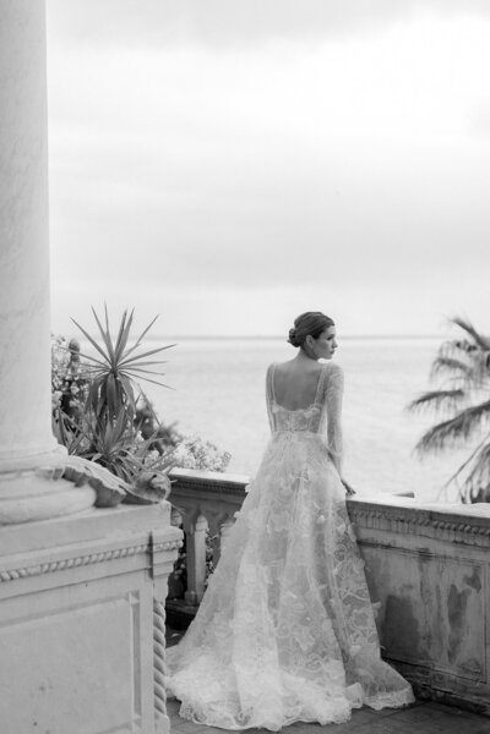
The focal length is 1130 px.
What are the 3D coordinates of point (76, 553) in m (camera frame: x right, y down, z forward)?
(-0.60, 0.67, 4.02)

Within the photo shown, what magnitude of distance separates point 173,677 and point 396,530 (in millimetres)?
1327

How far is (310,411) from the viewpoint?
5895 mm

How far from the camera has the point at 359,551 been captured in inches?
230

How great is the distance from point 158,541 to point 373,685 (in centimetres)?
174

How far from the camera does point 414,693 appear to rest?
18.2 ft

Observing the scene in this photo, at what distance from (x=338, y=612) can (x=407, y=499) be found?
688mm

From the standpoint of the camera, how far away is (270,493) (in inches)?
233

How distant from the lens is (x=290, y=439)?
5.96 metres

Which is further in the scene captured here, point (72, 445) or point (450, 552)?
point (72, 445)

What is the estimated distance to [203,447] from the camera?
9227 millimetres

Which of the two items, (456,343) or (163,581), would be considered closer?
(163,581)

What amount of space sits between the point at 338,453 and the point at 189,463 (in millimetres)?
2868

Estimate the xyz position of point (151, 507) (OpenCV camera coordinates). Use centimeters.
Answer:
(-36, 54, 432)

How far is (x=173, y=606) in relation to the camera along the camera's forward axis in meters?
6.82

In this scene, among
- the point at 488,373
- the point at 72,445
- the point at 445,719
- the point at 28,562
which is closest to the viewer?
the point at 28,562

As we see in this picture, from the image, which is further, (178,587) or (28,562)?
(178,587)

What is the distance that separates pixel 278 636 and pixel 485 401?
17.3 metres

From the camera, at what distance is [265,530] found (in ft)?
19.2

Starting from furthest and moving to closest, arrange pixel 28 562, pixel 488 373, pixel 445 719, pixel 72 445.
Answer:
pixel 488 373 > pixel 72 445 > pixel 445 719 > pixel 28 562

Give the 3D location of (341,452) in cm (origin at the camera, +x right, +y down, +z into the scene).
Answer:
(50, 45, 590)

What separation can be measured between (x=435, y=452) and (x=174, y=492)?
16811 mm

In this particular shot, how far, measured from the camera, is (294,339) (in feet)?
19.4
